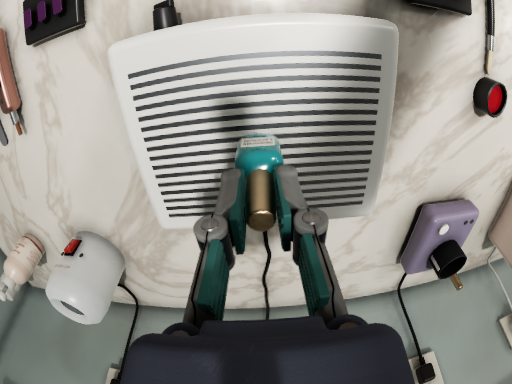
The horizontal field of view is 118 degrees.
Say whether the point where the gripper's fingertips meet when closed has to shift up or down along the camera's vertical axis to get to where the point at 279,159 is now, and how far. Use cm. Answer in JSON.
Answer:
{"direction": "up", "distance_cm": 2.4}

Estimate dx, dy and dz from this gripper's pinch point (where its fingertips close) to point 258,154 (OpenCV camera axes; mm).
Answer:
(-1, -27, 13)

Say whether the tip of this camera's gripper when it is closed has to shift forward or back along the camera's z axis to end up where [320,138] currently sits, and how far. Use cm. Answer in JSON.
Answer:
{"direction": "forward", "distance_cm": 6.4}

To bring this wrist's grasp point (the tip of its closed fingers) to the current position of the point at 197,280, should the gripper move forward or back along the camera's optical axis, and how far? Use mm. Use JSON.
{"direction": "back", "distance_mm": 55}

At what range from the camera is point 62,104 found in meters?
0.223

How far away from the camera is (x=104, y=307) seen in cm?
29.8

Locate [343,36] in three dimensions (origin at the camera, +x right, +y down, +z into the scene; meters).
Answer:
(0.065, -0.115, 0.151)

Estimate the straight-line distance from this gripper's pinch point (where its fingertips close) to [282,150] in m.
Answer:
0.083

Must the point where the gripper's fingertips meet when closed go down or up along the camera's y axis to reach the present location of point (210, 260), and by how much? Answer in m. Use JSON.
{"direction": "down", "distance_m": 0.021}

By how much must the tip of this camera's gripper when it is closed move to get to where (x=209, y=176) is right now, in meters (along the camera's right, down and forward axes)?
(-0.044, -0.018, 0.085)

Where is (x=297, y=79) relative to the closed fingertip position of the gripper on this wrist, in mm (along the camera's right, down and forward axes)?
(28, -88, 35)

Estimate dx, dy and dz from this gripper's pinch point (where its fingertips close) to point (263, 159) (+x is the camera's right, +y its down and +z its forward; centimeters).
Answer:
(0.2, -2.3, 1.2)

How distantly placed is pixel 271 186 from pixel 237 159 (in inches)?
1.18

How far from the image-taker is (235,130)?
19.6cm

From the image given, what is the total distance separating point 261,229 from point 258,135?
0.076 metres

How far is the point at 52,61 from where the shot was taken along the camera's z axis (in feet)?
0.626

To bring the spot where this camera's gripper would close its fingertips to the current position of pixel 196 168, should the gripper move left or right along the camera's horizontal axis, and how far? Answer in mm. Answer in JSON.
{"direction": "left", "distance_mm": 55}

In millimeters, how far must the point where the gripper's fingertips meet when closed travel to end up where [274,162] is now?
27

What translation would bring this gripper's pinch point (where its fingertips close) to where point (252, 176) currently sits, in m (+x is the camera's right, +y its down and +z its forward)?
(-0.005, -0.013, 0.006)

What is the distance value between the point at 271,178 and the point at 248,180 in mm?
13
